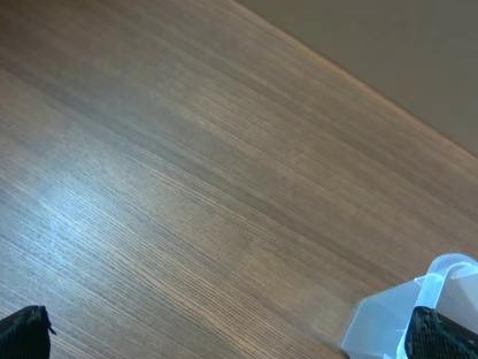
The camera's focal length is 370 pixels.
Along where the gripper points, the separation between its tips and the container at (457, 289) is 7 in.
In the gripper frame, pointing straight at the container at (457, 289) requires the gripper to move down.
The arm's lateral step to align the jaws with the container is 7 in to the right.
